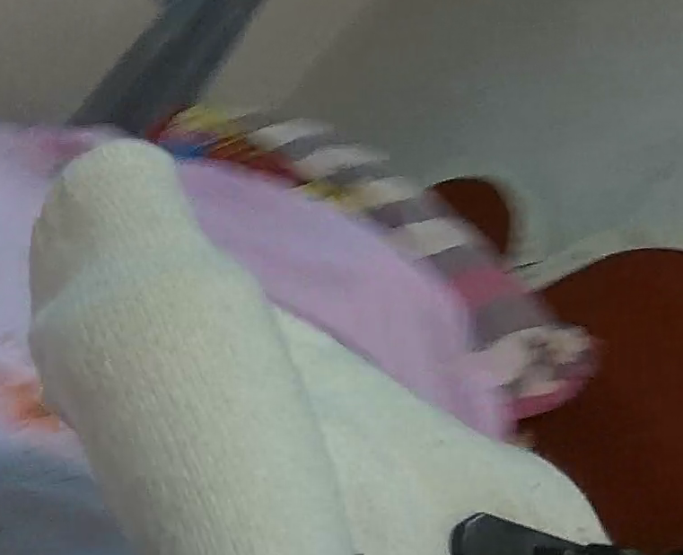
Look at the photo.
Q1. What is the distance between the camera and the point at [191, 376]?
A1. 4.7 in

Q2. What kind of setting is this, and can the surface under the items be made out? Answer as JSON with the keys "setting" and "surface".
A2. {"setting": "a close, blurry view of a jumble of soft fabric items", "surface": "unclear, because the items cover much of the view"}

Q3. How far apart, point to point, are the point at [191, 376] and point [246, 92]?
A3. 75.4 in

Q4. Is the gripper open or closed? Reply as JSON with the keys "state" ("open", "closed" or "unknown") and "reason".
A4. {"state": "unknown", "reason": "Only one black tip is visible at the bottom edge, so the gap between the fingers cannot be seen."}

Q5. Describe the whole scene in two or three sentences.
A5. A white, ribbed knit item that looks like a sock fills much of the foreground, with more white fabric beside it. Behind it are a pink cloth and a striped item in grey, white and pink, with reddish-brown shapes to the right. The picture is blurry, and a black tip shows at the bottom edge.

